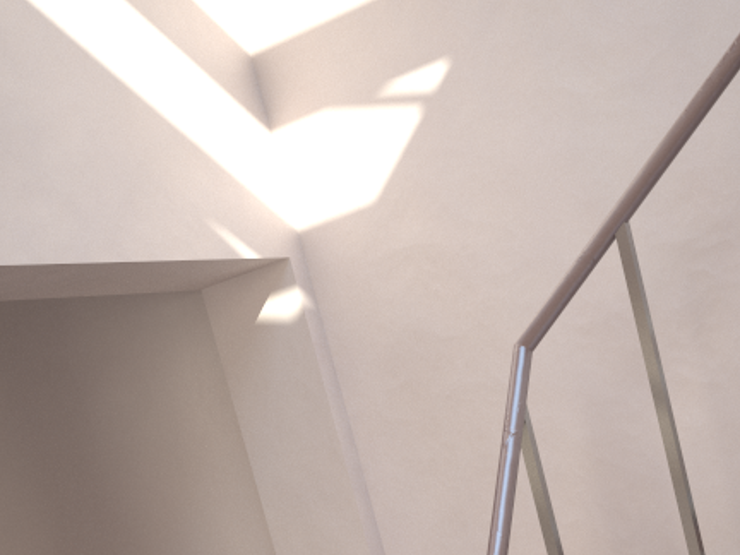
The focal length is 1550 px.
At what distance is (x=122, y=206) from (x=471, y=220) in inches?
42.6

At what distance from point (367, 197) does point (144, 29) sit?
2.69 ft

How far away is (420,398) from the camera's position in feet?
17.2

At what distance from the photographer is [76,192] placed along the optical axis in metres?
4.63

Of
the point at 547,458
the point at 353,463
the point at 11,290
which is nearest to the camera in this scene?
the point at 11,290

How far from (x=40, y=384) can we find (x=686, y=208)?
2.63 metres

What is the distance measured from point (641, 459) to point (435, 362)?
0.78 metres

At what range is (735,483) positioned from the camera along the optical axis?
468 centimetres

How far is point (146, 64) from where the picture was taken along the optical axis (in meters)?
5.08

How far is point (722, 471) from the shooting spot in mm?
4705

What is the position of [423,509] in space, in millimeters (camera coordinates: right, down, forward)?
(174, 749, 5264)

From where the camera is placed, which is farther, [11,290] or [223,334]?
[223,334]

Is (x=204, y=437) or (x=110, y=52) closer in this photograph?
(x=110, y=52)

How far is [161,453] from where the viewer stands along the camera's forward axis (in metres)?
5.85

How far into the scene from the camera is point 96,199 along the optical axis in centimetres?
470

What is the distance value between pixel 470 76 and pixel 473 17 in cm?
16

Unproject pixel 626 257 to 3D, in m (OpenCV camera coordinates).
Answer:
(0.61, -0.05, 3.89)

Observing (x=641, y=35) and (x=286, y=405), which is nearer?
(x=641, y=35)

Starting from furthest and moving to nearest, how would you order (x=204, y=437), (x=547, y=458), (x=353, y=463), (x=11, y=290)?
1. (x=204, y=437)
2. (x=353, y=463)
3. (x=547, y=458)
4. (x=11, y=290)

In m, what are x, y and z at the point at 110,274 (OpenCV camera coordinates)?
(-0.76, 0.01, 4.86)

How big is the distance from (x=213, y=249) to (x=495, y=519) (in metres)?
1.69

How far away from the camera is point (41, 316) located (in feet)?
20.0

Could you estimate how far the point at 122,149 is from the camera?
4860 millimetres
